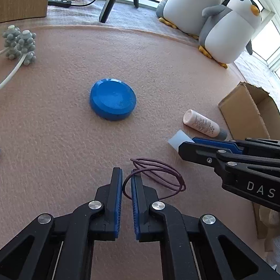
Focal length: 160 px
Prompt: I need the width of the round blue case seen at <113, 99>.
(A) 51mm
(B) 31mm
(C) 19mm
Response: A

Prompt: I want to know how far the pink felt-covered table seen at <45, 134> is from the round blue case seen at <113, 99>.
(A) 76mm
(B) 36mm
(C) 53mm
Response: A

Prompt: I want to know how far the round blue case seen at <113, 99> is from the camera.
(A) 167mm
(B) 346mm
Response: A

